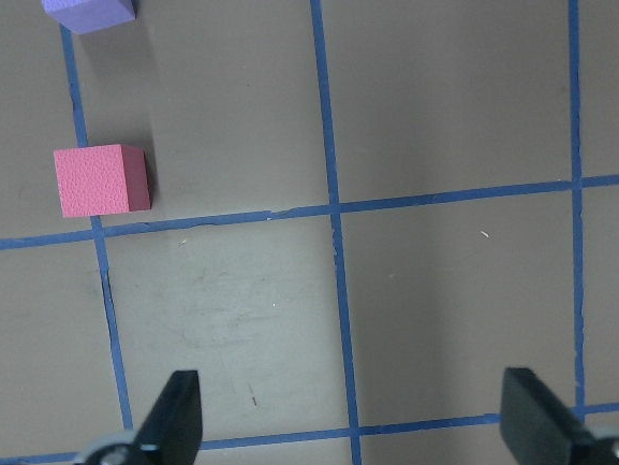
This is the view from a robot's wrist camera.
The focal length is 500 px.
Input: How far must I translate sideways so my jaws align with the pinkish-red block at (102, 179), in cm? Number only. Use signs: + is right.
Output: -20.3
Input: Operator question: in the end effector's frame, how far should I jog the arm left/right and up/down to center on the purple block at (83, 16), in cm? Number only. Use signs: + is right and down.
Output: [-22.3, -18.7]
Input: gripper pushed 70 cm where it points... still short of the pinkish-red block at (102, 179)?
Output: nope
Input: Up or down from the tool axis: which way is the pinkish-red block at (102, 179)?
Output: up
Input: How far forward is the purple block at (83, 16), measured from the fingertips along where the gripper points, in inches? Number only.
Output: 12.7
